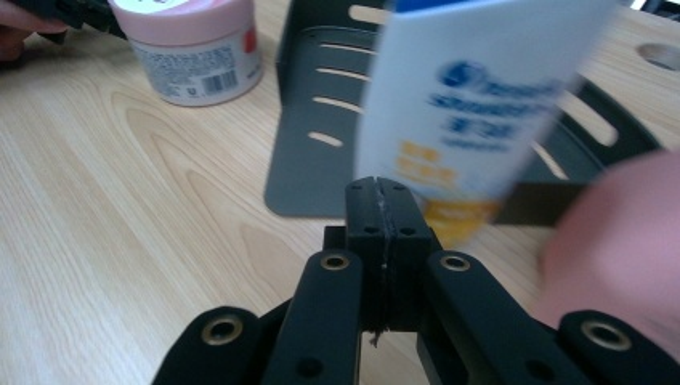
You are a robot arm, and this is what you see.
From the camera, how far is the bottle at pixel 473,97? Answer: 3.8 inches
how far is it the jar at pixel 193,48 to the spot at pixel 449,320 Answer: 9.3 inches
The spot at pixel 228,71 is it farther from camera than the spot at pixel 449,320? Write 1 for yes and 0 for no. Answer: 1
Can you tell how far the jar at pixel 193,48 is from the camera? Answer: 9.1 inches
